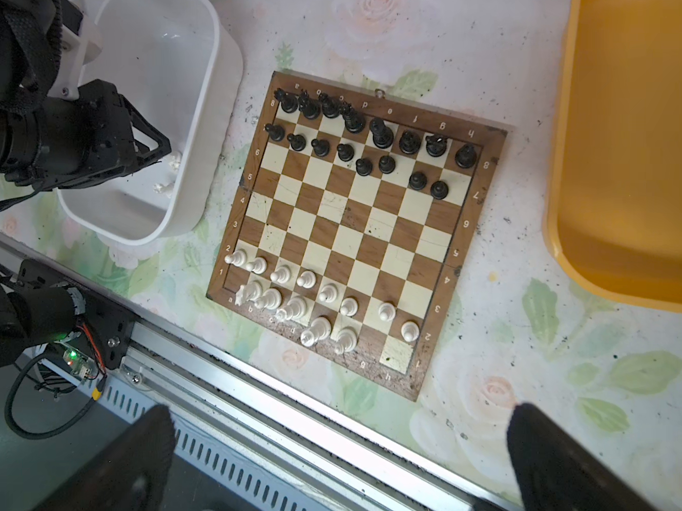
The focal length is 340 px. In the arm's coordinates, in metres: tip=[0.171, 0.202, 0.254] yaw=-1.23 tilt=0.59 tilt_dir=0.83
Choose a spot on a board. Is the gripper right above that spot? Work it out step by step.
Board: pixel (365, 220)
Where the gripper would land: (413, 296)
Gap right in the image ≈ -0.045 m
Gap up in the image ≈ 0.066 m
Image right, in the arm's axes = (cos(yaw), sin(yaw)) = (cos(-1.23), sin(-1.23)) = (0.334, -0.942)
Image up, in the arm's axes = (-sin(yaw), cos(yaw)) = (0.942, 0.334)
Move = gap right · image right + gap up · image up = -0.045 · (0.334, -0.942) + 0.066 · (0.942, 0.334) = (0.047, 0.064) m
Target = tip + move = (0.171, 0.202) + (0.047, 0.064) = (0.218, 0.266) m
Distance to move = √(0.047² + 0.064²) = 0.079 m
Lined up (within 0.02 m)? 0.079 ≥ 0.02, so no
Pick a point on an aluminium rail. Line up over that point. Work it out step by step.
Aluminium rail: pixel (279, 398)
Where the gripper would land: (413, 296)
Gap right in the image ≈ -0.145 m
Gap up in the image ≈ -0.109 m
Image right, in the arm's axes = (cos(yaw), sin(yaw)) = (cos(-1.23), sin(-1.23)) = (0.334, -0.942)
Image up, in the arm's axes = (-sin(yaw), cos(yaw)) = (0.942, 0.334)
Move = gap right · image right + gap up · image up = -0.145 · (0.334, -0.942) + (-0.109) · (0.942, 0.334) = (-0.151, 0.100) m
Target = tip + move = (0.171, 0.202) + (-0.151, 0.100) = (0.020, 0.302) m
Distance to move = √((-0.151)² + 0.100²) = 0.181 m
Already lined up (within 0.02 m)? 0.181 ≥ 0.02, so no
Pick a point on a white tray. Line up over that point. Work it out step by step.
White tray: pixel (221, 50)
Where the gripper would land: (413, 296)
Gap right in the image ≈ -0.176 m
Gap up in the image ≈ 0.221 m
Image right, in the arm's axes = (cos(yaw), sin(yaw)) = (cos(-1.23), sin(-1.23)) = (0.334, -0.942)
Image up, in the arm's axes = (-sin(yaw), cos(yaw)) = (0.942, 0.334)
Move = gap right · image right + gap up · image up = -0.176 · (0.334, -0.942) + 0.221 · (0.942, 0.334) = (0.149, 0.240) m
Target = tip + move = (0.171, 0.202) + (0.149, 0.240) = (0.320, 0.442) m
Distance to move = √(0.149² + 0.240²) = 0.282 m
Already lined up (within 0.02 m)? 0.282 ≥ 0.02, so no
